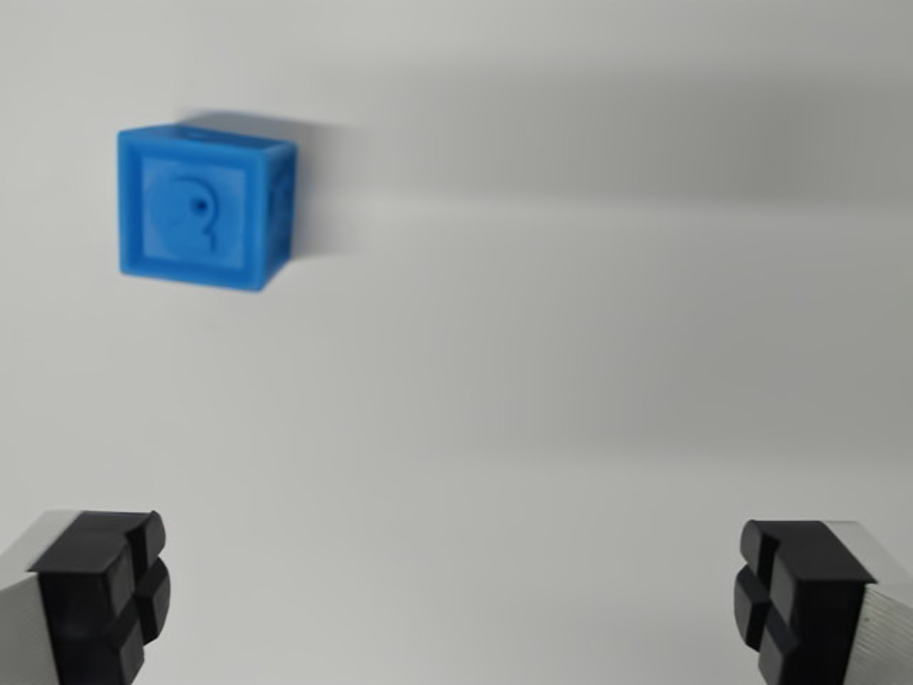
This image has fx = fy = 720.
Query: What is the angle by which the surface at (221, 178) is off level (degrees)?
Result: 4 degrees
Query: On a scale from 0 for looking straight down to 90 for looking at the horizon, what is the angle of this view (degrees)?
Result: 18 degrees
